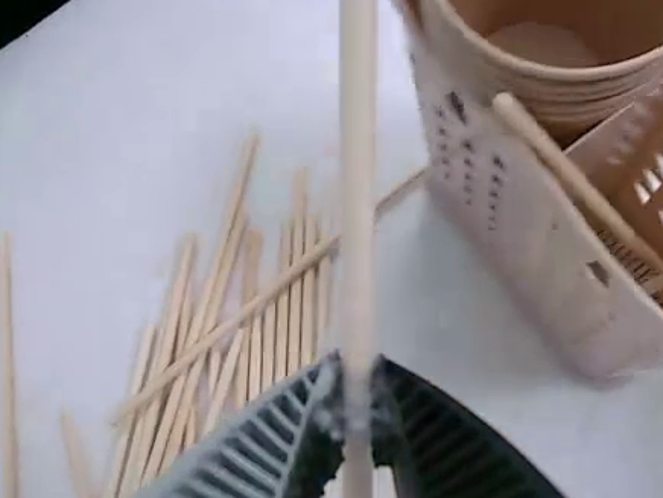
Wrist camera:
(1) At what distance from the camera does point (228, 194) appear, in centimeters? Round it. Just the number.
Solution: 35
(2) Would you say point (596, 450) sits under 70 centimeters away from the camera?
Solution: Yep.
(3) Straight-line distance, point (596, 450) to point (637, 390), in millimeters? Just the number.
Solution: 32
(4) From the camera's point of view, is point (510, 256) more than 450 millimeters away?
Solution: Nope.
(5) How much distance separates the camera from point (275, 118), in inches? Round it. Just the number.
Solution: 14
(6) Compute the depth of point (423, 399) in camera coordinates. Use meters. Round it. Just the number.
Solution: 0.12
